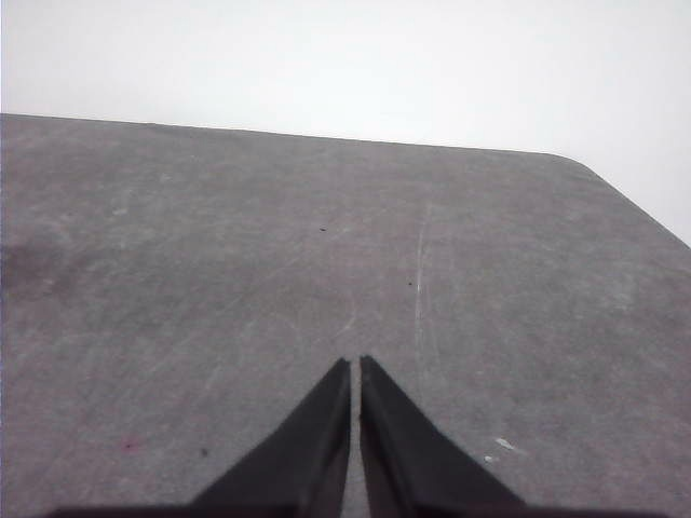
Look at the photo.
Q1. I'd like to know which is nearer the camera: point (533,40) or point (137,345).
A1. Between point (137,345) and point (533,40), the nearer to the camera turns out to be point (137,345).

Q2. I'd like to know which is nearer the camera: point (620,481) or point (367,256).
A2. Between point (367,256) and point (620,481), the nearer to the camera turns out to be point (620,481).

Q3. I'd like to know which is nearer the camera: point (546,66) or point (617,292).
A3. Between point (617,292) and point (546,66), the nearer to the camera turns out to be point (617,292).

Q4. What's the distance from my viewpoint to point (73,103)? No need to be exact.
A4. The scene depth at point (73,103) is 67cm.

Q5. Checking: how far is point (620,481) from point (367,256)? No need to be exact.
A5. Between point (620,481) and point (367,256), the distance is 24cm.

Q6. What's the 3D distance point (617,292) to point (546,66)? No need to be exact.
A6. Going straight from point (617,292) to point (546,66) covers 38cm.

